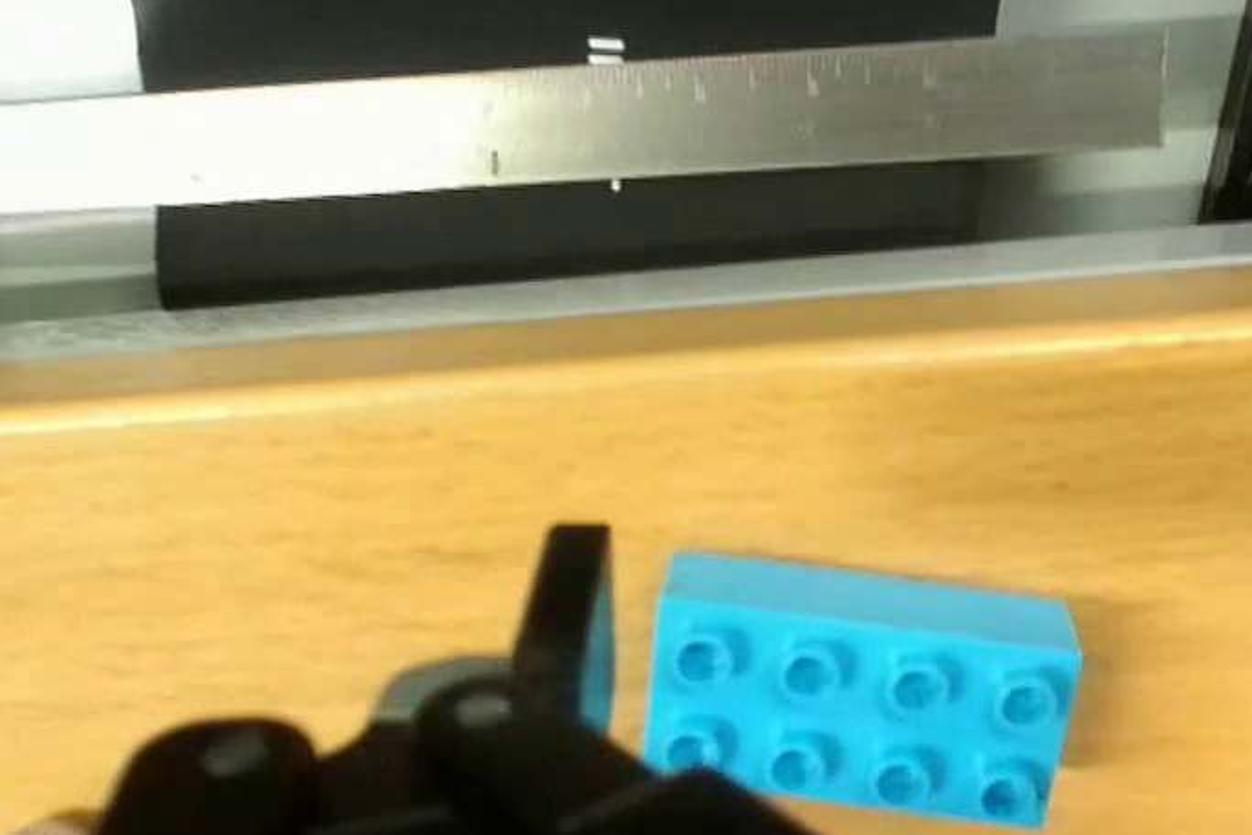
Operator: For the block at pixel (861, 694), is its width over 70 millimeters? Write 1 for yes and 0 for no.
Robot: 0
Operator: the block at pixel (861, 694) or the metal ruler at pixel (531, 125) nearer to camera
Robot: the block
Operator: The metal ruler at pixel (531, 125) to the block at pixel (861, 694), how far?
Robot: 167 millimeters
